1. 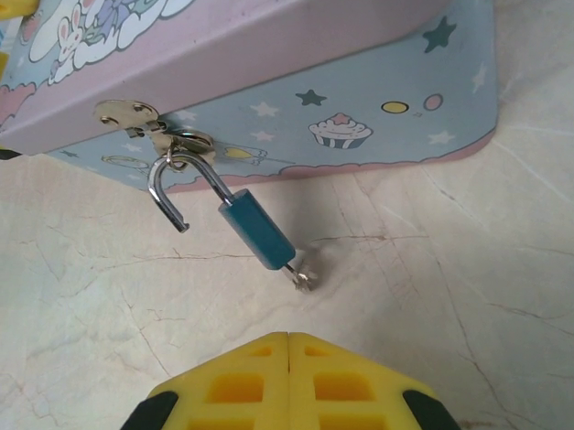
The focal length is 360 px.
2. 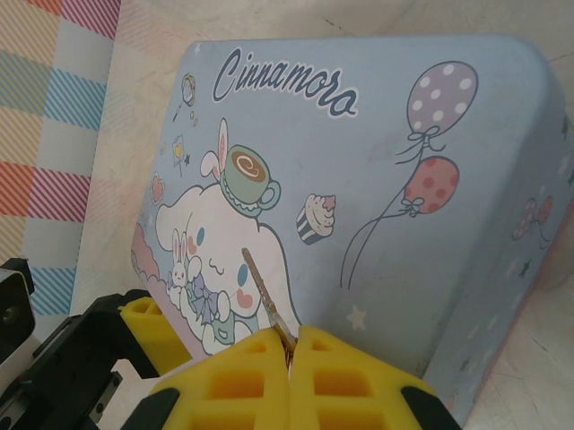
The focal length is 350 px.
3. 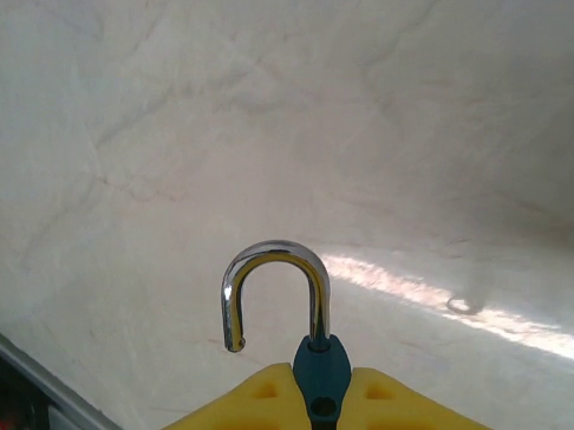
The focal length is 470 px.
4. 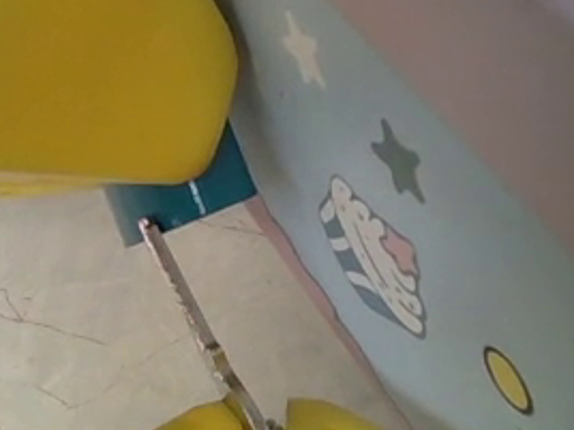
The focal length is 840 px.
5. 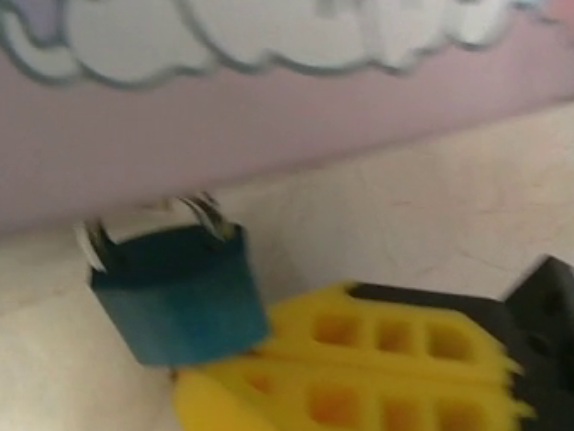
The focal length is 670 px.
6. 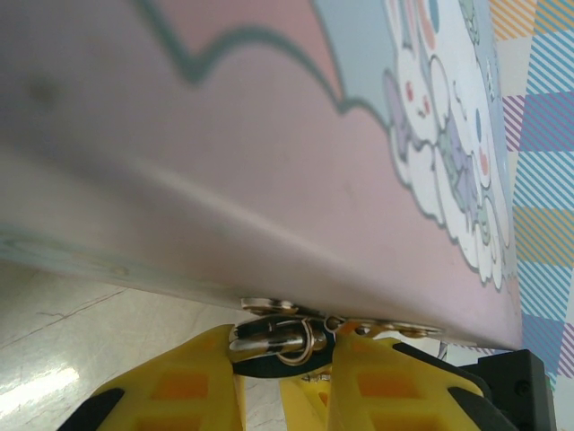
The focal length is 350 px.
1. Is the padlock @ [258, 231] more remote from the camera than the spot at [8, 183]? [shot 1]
no
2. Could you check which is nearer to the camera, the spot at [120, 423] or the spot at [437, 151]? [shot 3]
spot at [437, 151]
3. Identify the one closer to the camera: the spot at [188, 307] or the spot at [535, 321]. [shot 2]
spot at [535, 321]
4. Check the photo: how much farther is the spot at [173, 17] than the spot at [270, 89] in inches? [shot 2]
11.3
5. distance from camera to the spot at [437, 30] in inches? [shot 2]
6.4
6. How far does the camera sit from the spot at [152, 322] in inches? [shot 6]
5.1
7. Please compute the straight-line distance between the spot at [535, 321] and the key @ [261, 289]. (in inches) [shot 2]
3.8
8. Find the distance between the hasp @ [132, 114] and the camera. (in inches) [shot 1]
3.9
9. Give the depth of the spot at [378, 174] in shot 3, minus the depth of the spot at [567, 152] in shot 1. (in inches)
2.1
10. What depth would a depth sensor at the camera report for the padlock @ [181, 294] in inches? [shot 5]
4.1
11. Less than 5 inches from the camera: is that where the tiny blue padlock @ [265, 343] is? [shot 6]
yes
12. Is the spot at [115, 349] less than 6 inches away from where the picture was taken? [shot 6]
yes
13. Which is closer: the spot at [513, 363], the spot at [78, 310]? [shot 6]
spot at [78, 310]
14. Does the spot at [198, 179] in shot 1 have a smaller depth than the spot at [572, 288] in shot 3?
no
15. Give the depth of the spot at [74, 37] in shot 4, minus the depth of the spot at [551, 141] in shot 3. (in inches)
-2.1
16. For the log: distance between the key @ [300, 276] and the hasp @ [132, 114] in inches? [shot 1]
2.9
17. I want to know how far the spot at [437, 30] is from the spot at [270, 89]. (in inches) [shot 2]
3.7
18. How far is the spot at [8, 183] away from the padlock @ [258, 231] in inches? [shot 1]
13.4
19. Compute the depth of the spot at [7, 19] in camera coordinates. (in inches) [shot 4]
2.2
